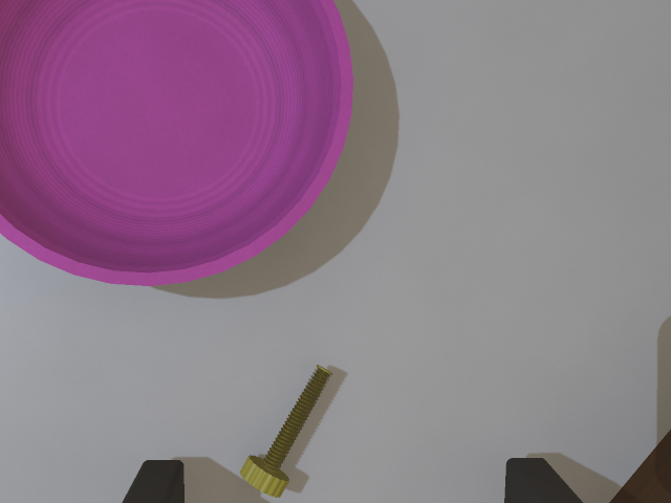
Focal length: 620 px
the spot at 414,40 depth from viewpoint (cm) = 17.5
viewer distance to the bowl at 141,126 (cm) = 15.8
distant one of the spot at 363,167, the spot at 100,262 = spot at 363,167
